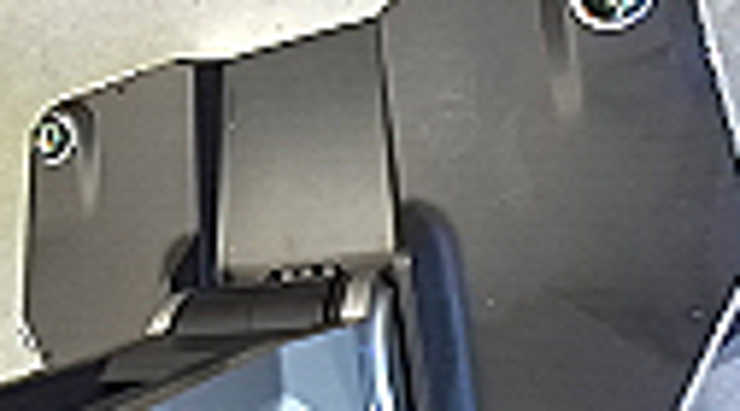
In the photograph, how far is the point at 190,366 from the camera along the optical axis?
21.7 centimetres

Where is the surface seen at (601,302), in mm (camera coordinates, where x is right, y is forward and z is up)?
(158, 379, -67)

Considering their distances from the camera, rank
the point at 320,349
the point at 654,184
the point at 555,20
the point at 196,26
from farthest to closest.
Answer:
the point at 196,26, the point at 555,20, the point at 654,184, the point at 320,349

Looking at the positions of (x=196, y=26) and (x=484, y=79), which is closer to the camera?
(x=484, y=79)

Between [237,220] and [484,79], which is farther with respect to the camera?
[237,220]

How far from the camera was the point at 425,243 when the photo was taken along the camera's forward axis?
40.9 cm

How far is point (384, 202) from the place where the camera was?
0.465 metres

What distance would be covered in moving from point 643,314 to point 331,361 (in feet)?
0.717

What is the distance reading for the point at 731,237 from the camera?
0.366 m

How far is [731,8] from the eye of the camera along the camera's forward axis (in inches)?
24.28

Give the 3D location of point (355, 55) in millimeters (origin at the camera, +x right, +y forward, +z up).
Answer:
(-15, 522, 147)

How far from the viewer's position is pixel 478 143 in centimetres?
42.3

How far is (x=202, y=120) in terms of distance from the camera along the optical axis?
1.699 ft

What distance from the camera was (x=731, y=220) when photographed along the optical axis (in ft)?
1.208

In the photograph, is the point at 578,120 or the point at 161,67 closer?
the point at 578,120

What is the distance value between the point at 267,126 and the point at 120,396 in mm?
375

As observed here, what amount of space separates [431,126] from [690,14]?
0.628 feet

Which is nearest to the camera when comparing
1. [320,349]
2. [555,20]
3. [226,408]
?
[226,408]

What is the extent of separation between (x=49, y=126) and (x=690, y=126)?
1.914 feet

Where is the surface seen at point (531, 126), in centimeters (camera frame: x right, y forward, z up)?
(12.1, 41.5, 6.0)

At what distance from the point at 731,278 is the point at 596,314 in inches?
3.26

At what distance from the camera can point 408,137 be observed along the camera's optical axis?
0.439 m

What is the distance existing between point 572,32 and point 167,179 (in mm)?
376
